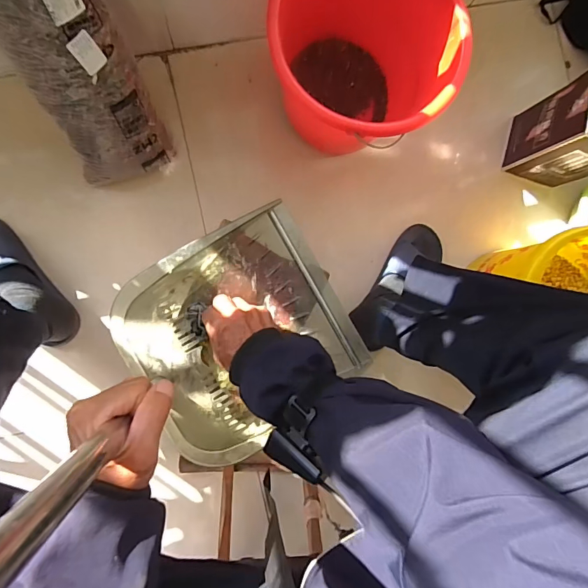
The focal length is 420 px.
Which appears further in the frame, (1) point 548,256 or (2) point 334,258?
(2) point 334,258

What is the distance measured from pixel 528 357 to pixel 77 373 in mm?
695

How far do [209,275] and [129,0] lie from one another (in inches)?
16.66

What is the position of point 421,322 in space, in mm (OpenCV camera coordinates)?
(176, 38, 582)

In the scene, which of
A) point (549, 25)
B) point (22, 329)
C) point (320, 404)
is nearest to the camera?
point (320, 404)

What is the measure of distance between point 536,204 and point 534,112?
17.6 cm

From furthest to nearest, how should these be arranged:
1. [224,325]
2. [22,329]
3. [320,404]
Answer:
[22,329] → [224,325] → [320,404]

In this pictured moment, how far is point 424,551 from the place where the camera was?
0.29 metres

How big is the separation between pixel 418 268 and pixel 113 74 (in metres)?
0.51

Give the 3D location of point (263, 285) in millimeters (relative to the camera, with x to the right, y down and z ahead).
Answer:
(-43, -13, 588)

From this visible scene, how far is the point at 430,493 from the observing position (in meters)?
0.30

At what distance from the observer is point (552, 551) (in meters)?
0.24

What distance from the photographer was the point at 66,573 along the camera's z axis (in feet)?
0.94

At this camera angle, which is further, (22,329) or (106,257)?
(106,257)

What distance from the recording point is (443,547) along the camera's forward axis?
11.42 inches

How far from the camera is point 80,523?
0.29 meters

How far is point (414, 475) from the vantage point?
1.091 ft

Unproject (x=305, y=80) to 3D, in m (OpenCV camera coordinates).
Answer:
(0.021, -0.386, 0.732)

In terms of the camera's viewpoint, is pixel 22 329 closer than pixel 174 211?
Yes

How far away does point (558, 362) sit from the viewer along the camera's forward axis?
0.37 m

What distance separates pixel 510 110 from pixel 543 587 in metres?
0.85

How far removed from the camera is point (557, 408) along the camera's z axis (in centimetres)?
35.2

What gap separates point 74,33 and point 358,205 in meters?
0.52
